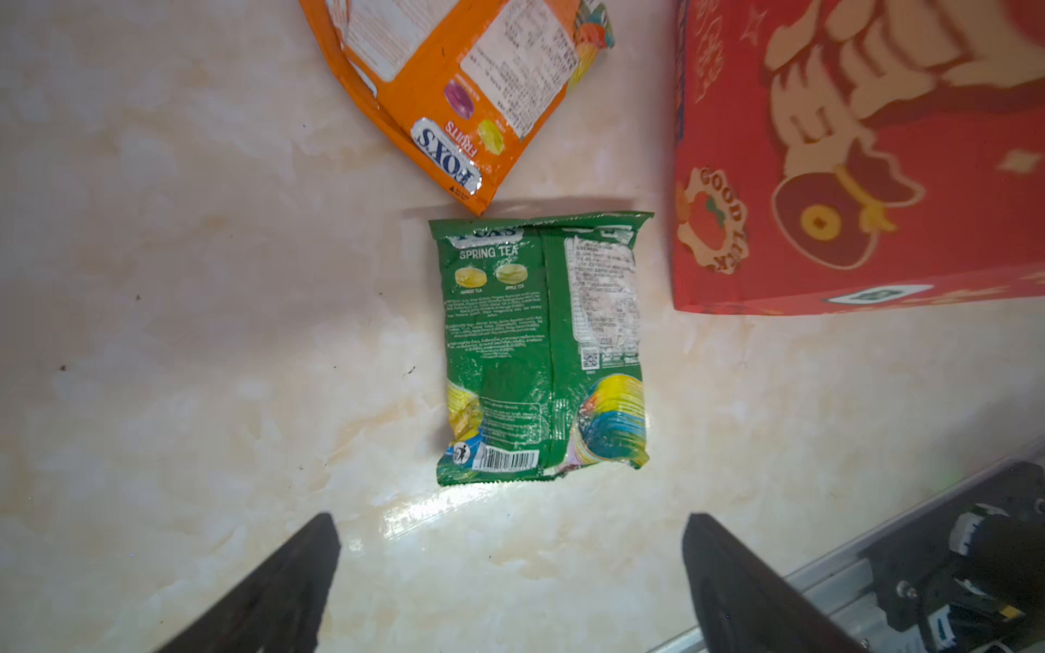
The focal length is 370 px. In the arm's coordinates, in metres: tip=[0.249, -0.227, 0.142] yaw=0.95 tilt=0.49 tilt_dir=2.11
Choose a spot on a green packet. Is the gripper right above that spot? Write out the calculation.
Green packet: at (543, 344)
Spot straight below the gripper: (461, 417)
Offset right in the picture: about 0.042 m
Offset up in the picture: about 0.039 m
Picture right, in the arm's axes = (cos(yaw), sin(yaw)) = (cos(0.95), sin(0.95)) = (0.582, 0.813)
Picture up, in the arm's axes = (-sin(yaw), cos(yaw)) = (-0.813, 0.582)
Move = offset right * picture right + offset up * picture up = 0.042 * (0.582, 0.813) + 0.039 * (-0.813, 0.582) = (-0.007, 0.057) m
Target = tip + move = (0.249, -0.227) + (-0.007, 0.057) = (0.242, -0.170) m
Distance to move = sqrt((-0.007)^2 + 0.057^2) = 0.057 m
Lined up (within 0.02 m)? 0.057 >= 0.02, so no
